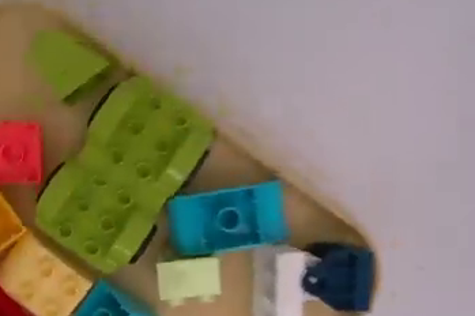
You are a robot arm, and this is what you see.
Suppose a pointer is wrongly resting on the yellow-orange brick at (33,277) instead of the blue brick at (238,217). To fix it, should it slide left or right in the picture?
right

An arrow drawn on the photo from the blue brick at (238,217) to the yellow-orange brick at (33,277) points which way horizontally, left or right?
left

